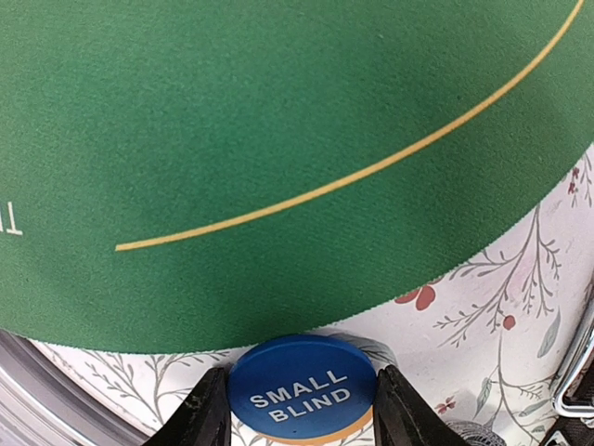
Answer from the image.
> Please determine how far apart the white floral tablecloth at (483, 307) and the round green felt poker mat at (232, 139) are. (Unit: metres) No need to be exact. Leave out the unit.
0.09
> How far into the scene is the round green felt poker mat at (232, 139), counting from the camera in metres? No need to be exact. Leave out the unit.
0.07
> Out of the spot at (242, 346) and the spot at (248, 33), which is closer in?
spot at (248, 33)
> In this image, which is closer: the spot at (107, 356) or the spot at (66, 27)?
spot at (66, 27)
> In this image, is the white floral tablecloth at (483, 307) over 0.19 m away from the camera? (Y/N)
N
> Find the depth of the spot at (308, 202). (Unit: metres) No need to be exact. Leave out the unit.
0.07
